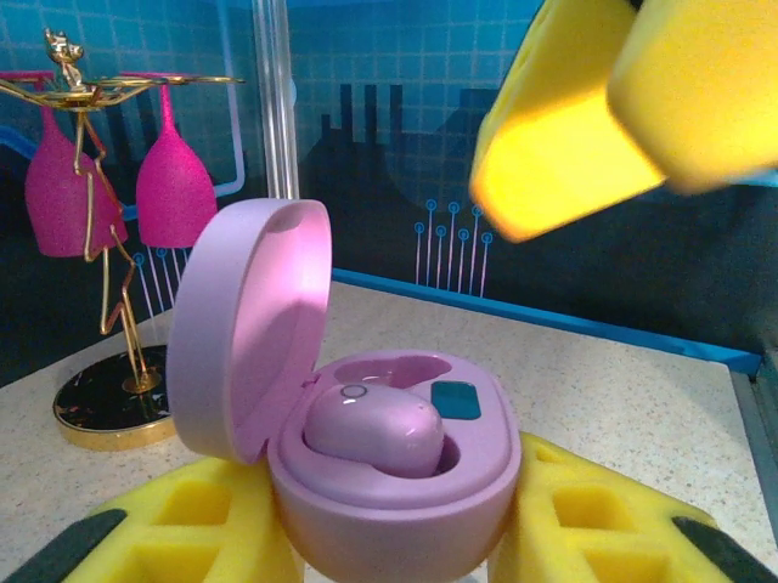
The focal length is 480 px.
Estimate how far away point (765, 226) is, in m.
0.539
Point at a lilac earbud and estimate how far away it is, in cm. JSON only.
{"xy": [384, 428], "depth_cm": 6.5}
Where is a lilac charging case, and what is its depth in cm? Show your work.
Position in the image: (244, 379)
Edge pixels: (188, 259), (485, 556)
Size in pixels = sqrt((485 - 188)^2 + (556 - 259)^2) = 420 px
Physical size ≈ 5.9 cm
Distance from the camera = focal length * physical size / size in pixels = 480 * 5.9 / 420 = 6.7 cm
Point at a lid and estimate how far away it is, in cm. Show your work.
Position in the image: (249, 315)
Edge pixels: (224, 457), (270, 199)
Size in pixels = sqrt((270 - 224)^2 + (457 - 199)^2) = 262 px
Physical size ≈ 3.7 cm
Distance from the camera = focal length * physical size / size in pixels = 480 * 3.7 / 262 = 6.8 cm
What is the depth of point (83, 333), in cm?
57.6
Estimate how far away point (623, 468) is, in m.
0.401
